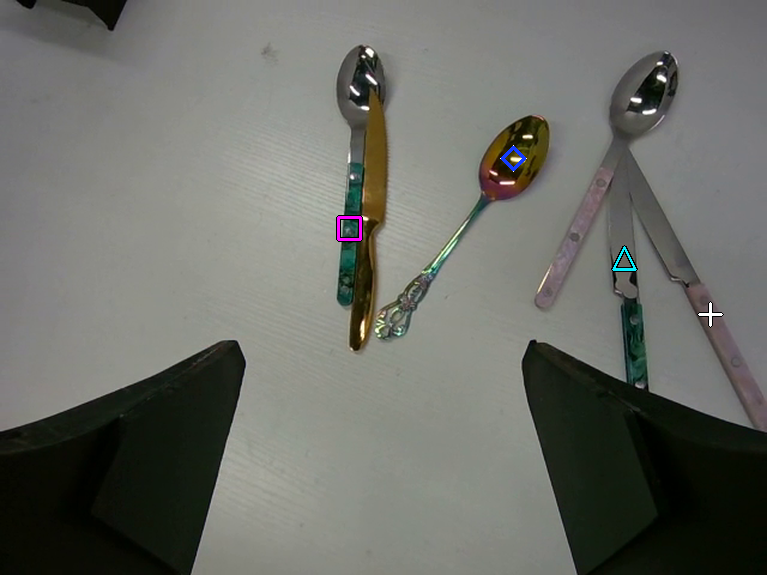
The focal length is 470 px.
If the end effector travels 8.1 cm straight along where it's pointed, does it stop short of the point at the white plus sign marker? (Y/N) Y
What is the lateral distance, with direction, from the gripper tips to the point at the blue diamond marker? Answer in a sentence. The left-right offset of the point at the blue diamond marker with respect to the end effector is 9.7 cm right.
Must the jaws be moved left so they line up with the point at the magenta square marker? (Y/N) Y
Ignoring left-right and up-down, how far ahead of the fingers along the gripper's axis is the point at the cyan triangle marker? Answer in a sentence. Along the tool axis, the point at the cyan triangle marker sits beyond the tool tip by 16.1 cm.
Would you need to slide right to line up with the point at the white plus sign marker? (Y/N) Y
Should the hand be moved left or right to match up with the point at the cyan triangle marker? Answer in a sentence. Aligning the TCP with the point at the cyan triangle marker requires a shift to the right.
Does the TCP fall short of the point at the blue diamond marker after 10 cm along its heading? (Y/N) Y
